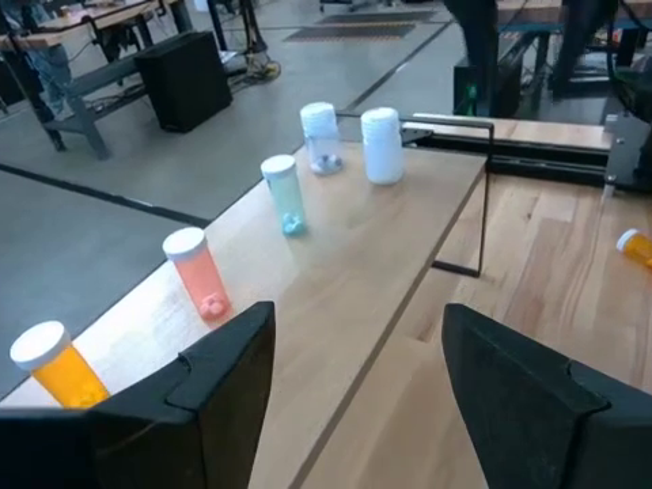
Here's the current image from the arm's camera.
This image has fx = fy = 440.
- Estimate the camera's range to the spot at pixel (116, 38).
- roughly 3.286m
- delta depth the spot at pixel (38, 162) vs the spot at pixel (227, 363)?
- roughly 3.176m
- How far off is the spot at pixel (466, 253) from the spot at pixel (38, 162)?
- roughly 3.615m
- Please determine how far apart the spot at pixel (181, 333) and the spot at pixel (75, 120) are.
- roughly 3.404m
- Please determine how far apart the spot at pixel (116, 38) and the spot at pixel (227, 363) are.
- roughly 3.898m
- Could you check if the spot at pixel (478, 315) is closer to the camera than 0.2m?
- yes
- What's the distance from my viewpoint to the spot at pixel (466, 253)?
- roughly 0.527m
- Estimate how far from the lens the spot at pixel (181, 333) is.
- roughly 0.297m
